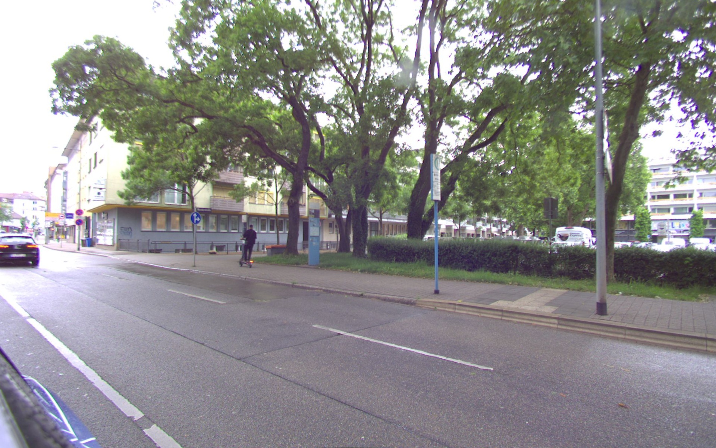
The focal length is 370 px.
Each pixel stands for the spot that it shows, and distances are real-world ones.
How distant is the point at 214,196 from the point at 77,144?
34.2m

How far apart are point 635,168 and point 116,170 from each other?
57.8 metres

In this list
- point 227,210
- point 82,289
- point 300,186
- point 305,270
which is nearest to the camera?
point 82,289

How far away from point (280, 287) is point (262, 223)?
38.4m

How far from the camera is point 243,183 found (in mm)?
33738

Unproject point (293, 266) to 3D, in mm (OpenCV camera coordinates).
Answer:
(-2659, 1921, 16717)

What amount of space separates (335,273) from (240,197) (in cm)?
2199

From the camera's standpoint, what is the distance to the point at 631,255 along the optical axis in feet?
36.8

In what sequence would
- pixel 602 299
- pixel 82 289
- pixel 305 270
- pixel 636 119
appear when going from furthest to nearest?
pixel 305 270, pixel 636 119, pixel 82 289, pixel 602 299

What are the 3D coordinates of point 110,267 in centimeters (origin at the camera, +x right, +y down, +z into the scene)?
(-1143, 207, 1757)

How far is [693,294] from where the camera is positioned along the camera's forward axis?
885cm

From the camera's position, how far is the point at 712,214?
74.6 m

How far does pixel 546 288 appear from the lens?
9.75 metres

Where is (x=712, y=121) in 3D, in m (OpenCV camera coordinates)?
(11.51, -3.14, 11.89)

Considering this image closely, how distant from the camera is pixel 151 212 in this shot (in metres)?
34.3

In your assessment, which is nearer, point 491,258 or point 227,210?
point 491,258

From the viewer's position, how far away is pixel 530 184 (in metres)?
24.6

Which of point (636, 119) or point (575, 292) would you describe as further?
point (636, 119)

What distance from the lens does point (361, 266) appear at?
15.6 meters

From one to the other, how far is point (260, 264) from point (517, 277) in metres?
11.7

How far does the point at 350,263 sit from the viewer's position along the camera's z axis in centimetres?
1581

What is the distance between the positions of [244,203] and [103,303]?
33.6m

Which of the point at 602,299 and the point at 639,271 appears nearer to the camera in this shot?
the point at 602,299
